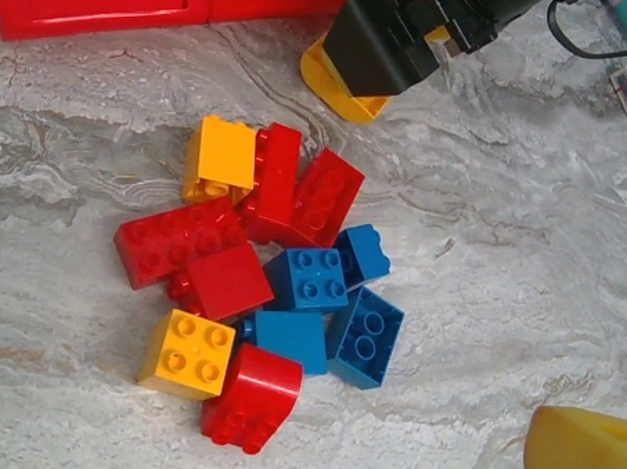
With pixel x growing to the right, is the x of the blue lego at (364, 331) minus the x of the red lego at (262, 381) positive or negative?

Positive

Suppose the blue lego at (364, 331) gets towed away from the red lego at (262, 381). Which side of the blue lego at (364, 331) is at the back, right or left?

Left

